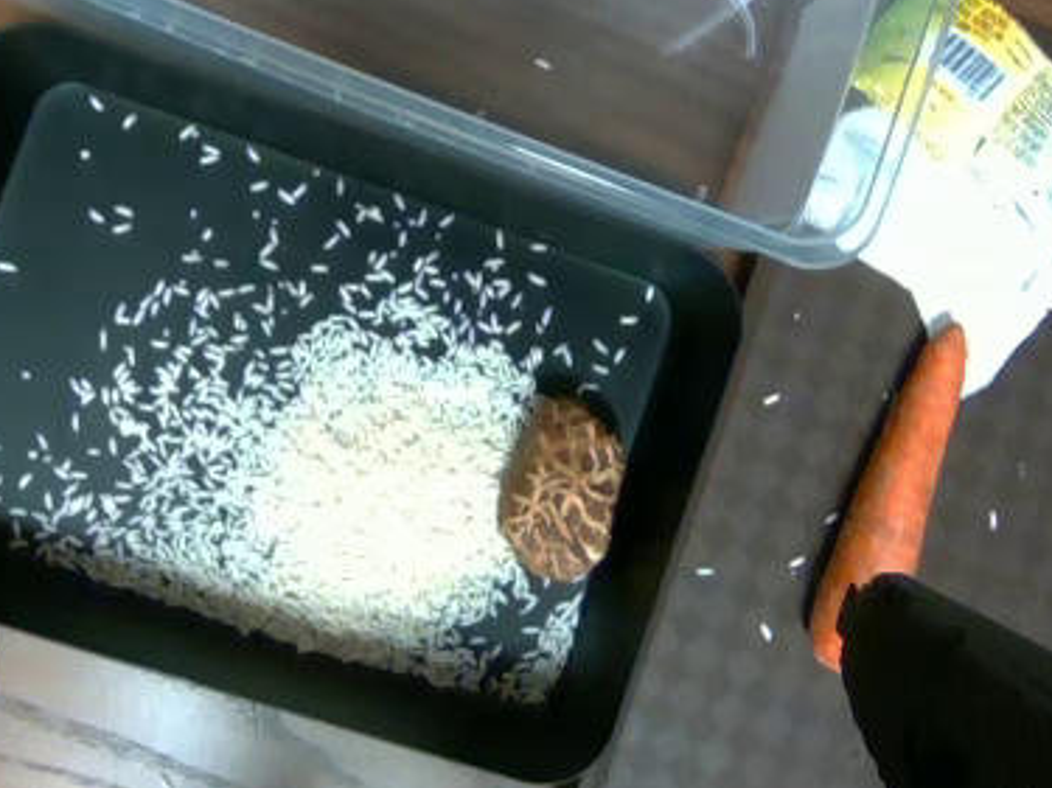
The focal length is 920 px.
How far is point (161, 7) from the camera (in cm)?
23.5
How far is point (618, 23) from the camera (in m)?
0.35
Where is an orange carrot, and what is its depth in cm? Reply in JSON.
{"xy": [893, 500], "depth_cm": 33.3}
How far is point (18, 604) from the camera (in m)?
0.31
